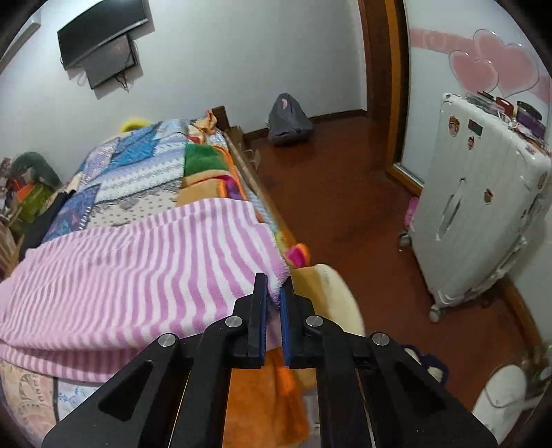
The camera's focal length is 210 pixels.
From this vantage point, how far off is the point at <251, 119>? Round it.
159 centimeters
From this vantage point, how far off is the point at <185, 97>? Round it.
128 centimeters
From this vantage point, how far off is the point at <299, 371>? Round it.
16 centimeters
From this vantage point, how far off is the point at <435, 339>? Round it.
45 centimeters
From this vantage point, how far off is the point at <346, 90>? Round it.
163 centimeters
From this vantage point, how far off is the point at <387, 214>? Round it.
84 centimeters
